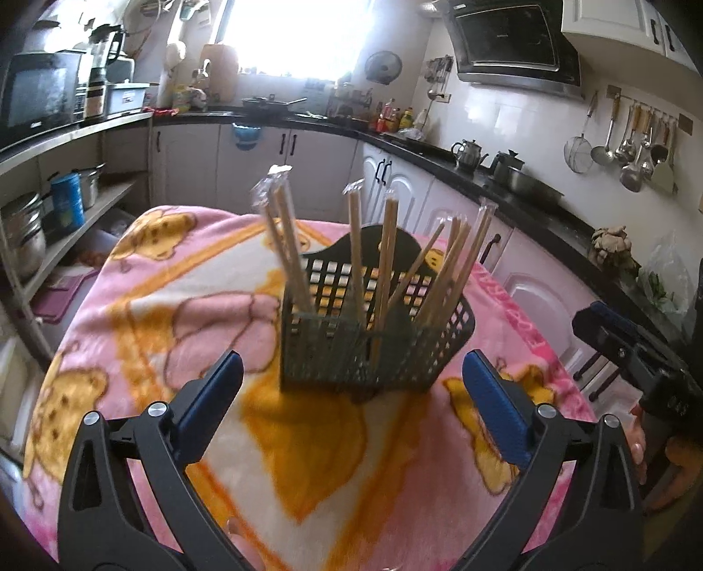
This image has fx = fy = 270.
Of the surface at <183, 368> and the surface at <308, 467>, the one with the larger depth is the surface at <183, 368>.
Measured from the camera, the dark plastic lattice basket at <351, 355> is 9.4 in away.
From the lens, the surface at <374, 483> is about 7.6 in away.
The surface at <451, 263> sits 10.7 in from the camera.
Ranking the surface at <268, 256> and the surface at <480, 142> by depth, the farther comes out as the surface at <480, 142>.
The estimated depth of the surface at <252, 147> from the camera is 51.1 in.
In the real scene, the dark plastic lattice basket at <351, 355> and the surface at <451, 263> are separated by 5.5 in, point to point.
